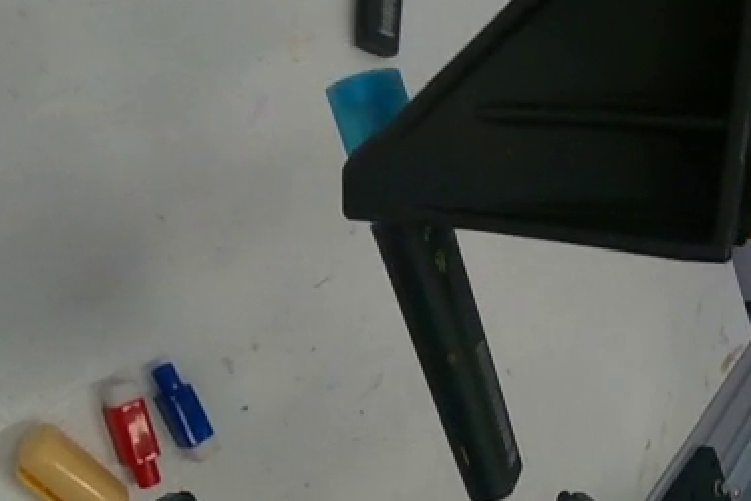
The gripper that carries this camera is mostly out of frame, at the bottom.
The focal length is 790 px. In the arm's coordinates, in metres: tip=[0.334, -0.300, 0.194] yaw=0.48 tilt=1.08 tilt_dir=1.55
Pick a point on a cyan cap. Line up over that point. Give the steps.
Cyan cap: pixel (363, 105)
Spot straight below the gripper: (70, 452)
Error right in the image ~ 0.014 m
Error up in the image ~ 0.085 m
Image right, in the arm's axes = (cos(yaw), sin(yaw)) = (cos(0.48), sin(0.48)) = (0.887, 0.462)
Image up, in the arm's axes = (-sin(yaw), cos(yaw)) = (-0.462, 0.887)
Move = error right * image right + error up * image up = 0.014 * (0.887, 0.462) + 0.085 * (-0.462, 0.887) = (-0.027, 0.082) m
Goal = tip + move = (0.334, -0.300) + (-0.027, 0.082) = (0.307, -0.218) m
Length of the move = sqrt((-0.027)**2 + 0.082**2) = 0.086 m
Lined up before moving (within 0.02 m)? 0.086 >= 0.02, so no
